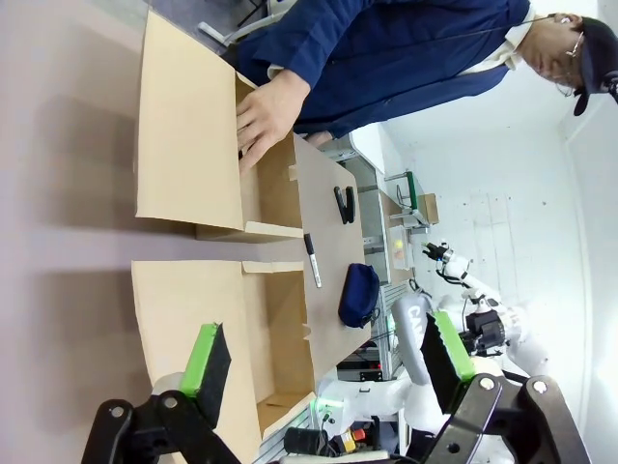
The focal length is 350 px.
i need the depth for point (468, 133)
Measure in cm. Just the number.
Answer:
349
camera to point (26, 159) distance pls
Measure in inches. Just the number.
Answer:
10
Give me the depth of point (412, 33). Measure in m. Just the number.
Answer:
0.62
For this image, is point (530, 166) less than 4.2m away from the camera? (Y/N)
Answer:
Y.
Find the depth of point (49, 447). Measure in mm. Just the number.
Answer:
229
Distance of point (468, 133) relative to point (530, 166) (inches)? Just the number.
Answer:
31
